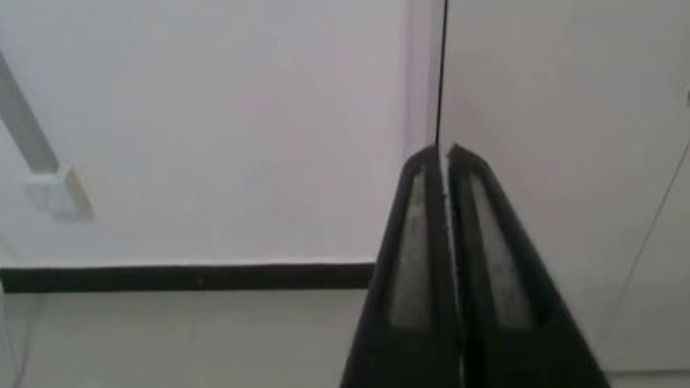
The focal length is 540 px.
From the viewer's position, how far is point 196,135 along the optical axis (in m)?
0.76

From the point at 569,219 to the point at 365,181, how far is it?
1.156 ft

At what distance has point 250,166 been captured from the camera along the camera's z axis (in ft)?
2.59

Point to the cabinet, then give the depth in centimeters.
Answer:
[584, 130], 43.3 centimeters

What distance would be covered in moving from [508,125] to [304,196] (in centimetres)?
44.3

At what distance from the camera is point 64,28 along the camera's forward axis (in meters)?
0.66

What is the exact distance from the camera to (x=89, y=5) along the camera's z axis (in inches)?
25.36

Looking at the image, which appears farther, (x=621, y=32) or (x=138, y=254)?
(x=138, y=254)

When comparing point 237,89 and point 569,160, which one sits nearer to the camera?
point 569,160

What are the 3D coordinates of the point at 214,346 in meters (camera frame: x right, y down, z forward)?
(-0.209, 0.245, 0.893)

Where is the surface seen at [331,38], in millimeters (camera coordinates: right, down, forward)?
(-17, -189, 656)

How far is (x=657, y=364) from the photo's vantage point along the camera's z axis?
27.24 inches

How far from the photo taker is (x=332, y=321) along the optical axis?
0.91 metres

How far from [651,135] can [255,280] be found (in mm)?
680

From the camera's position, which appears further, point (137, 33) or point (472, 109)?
point (137, 33)

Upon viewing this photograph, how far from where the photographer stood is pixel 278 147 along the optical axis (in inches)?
30.10

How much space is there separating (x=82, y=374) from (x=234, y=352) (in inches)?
9.00

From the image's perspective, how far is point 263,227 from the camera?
0.87 meters
